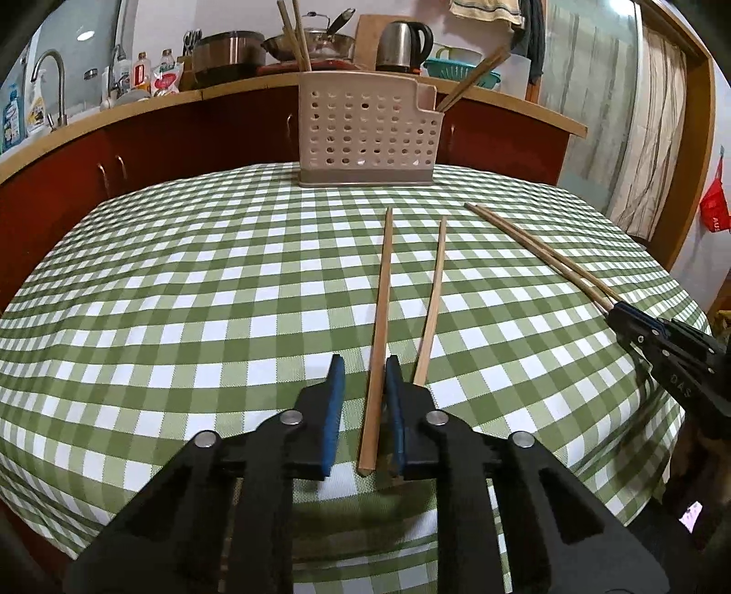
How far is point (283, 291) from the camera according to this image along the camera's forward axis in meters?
0.17

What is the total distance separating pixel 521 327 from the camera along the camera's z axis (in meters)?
0.16

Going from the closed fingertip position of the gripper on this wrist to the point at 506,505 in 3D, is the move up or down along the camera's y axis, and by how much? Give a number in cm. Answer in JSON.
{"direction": "down", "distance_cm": 2.0}

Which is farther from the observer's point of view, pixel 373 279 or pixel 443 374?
pixel 373 279

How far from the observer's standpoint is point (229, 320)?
0.15 m

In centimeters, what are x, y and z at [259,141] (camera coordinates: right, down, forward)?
(-31.5, -45.4, 70.4)

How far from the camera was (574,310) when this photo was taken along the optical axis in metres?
0.18

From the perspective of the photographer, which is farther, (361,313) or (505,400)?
(361,313)

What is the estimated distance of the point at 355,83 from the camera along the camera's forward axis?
0.819ft

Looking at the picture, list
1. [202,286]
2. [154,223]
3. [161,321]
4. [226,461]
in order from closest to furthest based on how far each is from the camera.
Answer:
1. [226,461]
2. [161,321]
3. [202,286]
4. [154,223]

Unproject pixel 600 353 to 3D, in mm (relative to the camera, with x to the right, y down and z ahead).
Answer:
(165, 41, 145)

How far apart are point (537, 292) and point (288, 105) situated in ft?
2.48

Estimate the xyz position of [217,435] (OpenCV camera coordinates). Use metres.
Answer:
(-0.042, 0.039, 0.064)

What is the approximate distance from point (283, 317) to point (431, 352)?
0.08m

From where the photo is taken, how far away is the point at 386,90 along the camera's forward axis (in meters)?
0.26

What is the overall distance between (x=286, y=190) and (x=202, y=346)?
0.793ft

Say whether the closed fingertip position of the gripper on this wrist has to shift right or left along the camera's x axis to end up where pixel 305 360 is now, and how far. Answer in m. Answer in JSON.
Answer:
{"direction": "left", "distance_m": 0.029}

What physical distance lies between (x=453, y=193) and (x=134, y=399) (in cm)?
39.2

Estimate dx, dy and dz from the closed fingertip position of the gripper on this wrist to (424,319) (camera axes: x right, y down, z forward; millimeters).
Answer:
(34, -21, 30)

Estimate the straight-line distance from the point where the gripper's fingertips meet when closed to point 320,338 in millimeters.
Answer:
30

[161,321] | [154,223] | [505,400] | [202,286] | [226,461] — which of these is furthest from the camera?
[154,223]

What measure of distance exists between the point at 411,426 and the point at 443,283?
128 millimetres

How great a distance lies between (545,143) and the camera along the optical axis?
1.838 feet

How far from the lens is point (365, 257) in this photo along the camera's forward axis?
209 mm

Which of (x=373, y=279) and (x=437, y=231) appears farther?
(x=437, y=231)

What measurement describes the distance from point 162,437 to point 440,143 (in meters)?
0.77

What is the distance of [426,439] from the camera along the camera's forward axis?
0.07 metres
